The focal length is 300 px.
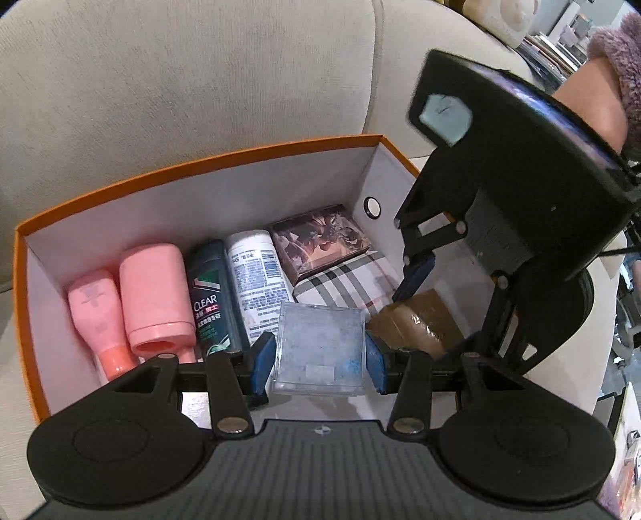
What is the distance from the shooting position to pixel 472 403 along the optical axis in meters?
0.07

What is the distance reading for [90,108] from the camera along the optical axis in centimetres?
17.7

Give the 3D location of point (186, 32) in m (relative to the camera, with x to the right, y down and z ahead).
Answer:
(-0.127, -0.219, 0.193)

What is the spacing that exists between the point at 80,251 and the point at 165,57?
7.31 inches

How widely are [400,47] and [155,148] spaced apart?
1.178 ft

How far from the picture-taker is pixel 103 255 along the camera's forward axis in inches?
7.31

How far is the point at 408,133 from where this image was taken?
457mm

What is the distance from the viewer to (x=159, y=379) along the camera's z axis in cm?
7.6

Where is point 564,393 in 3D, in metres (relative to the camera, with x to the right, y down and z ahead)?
(0.362, 0.189, 0.312)

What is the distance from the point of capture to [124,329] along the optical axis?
0.20 metres

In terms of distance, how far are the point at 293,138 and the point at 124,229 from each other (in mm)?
228

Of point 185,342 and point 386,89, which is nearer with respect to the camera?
point 185,342

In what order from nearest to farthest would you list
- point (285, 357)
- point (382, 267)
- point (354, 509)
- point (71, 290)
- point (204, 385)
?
1. point (354, 509)
2. point (204, 385)
3. point (285, 357)
4. point (71, 290)
5. point (382, 267)

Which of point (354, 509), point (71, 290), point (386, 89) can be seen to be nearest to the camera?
point (354, 509)

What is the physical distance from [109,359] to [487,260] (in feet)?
0.87

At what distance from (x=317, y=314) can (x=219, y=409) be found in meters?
0.09

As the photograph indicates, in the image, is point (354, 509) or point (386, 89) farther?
point (386, 89)

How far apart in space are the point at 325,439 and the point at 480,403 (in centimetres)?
4.0

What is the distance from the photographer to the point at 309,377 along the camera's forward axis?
0.453ft

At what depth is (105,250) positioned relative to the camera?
0.602 feet

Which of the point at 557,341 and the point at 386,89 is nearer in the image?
the point at 557,341

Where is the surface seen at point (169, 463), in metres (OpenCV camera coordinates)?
(-0.029, 0.038, 0.043)

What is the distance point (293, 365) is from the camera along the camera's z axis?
0.14m
